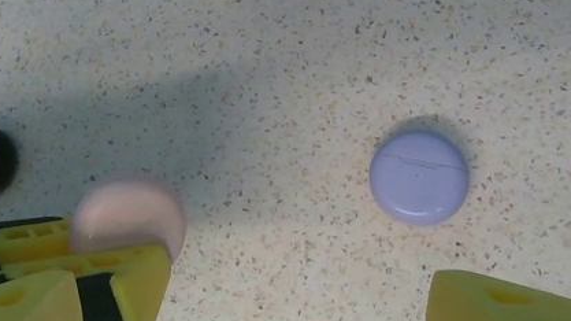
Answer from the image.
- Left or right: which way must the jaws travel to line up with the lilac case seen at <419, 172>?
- Right.
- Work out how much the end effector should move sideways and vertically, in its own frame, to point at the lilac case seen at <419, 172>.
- Right: 86 mm / down: 80 mm.
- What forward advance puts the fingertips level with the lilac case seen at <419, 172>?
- Roughly 157 mm.
